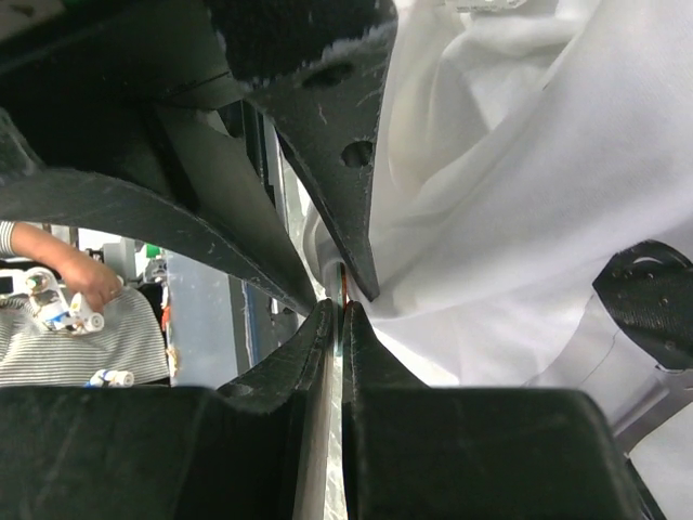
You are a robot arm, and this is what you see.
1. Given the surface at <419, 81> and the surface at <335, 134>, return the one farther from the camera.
surface at <419, 81>
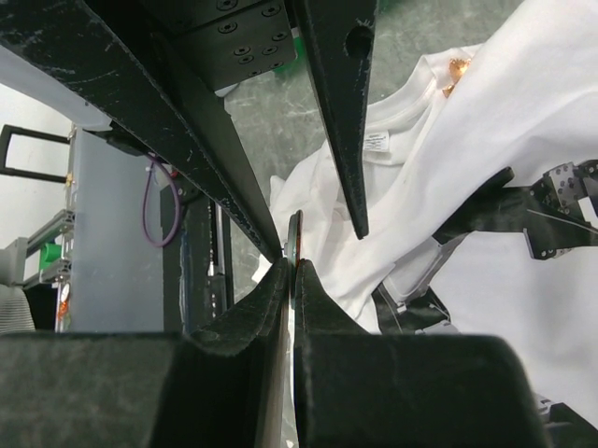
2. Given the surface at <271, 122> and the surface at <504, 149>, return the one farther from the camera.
surface at <271, 122>
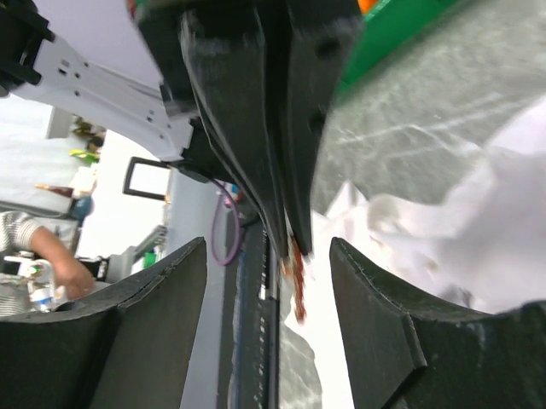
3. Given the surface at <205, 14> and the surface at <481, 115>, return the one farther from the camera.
surface at <481, 115>
